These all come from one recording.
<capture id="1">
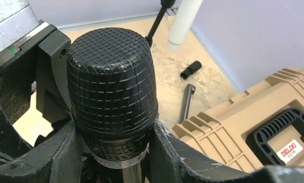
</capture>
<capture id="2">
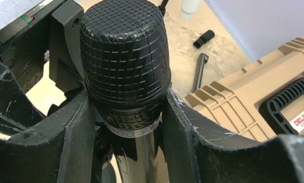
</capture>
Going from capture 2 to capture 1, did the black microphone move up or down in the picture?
down
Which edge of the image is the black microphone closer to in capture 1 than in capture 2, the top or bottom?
bottom
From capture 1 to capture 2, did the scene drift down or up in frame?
up
